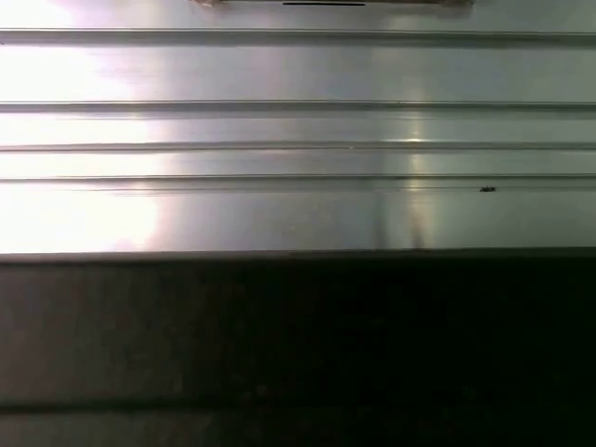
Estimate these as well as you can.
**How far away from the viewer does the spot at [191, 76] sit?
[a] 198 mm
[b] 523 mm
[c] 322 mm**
[a] 198 mm

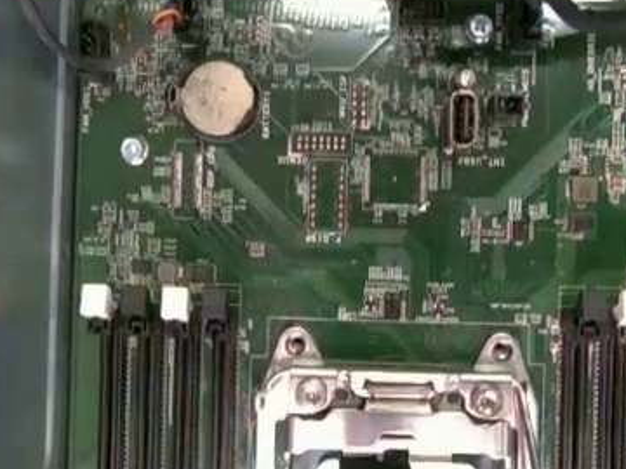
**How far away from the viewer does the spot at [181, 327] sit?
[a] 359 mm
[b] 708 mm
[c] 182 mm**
[c] 182 mm

